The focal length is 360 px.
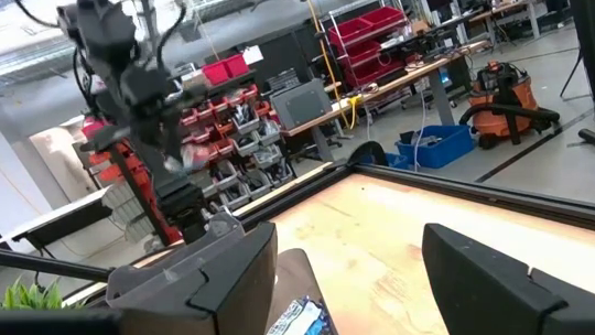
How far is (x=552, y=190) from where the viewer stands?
183.2 centimetres

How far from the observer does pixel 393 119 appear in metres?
4.454

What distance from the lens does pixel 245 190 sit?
2.403m

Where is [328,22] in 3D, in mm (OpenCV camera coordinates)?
(454, -2054, 5090)

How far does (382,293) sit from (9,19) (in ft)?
16.590

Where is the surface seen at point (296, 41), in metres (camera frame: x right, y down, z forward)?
(0.001, -1.751, 5.012)

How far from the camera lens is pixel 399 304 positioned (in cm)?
35.6

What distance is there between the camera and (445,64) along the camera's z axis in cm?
267.7

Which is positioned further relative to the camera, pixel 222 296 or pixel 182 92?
pixel 182 92

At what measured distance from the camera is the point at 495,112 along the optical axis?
2.552 m

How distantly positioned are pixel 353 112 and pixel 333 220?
202.3 centimetres

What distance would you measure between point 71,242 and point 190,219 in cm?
486.8

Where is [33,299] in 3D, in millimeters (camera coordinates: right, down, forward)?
(-302, 151, 418)

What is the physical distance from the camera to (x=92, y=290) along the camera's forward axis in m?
0.717

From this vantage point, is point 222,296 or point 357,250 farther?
point 357,250

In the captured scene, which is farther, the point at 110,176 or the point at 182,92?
the point at 110,176

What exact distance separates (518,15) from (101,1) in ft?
22.095

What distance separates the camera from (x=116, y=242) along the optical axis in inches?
179.27

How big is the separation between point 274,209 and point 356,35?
482.8cm

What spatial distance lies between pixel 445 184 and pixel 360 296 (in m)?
0.239

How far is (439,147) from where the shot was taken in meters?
2.726

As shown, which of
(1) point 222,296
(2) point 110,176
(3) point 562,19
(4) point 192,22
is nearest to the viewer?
(1) point 222,296

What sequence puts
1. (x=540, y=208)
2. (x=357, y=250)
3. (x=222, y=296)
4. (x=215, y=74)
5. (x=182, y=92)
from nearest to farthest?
(x=222, y=296)
(x=540, y=208)
(x=357, y=250)
(x=182, y=92)
(x=215, y=74)
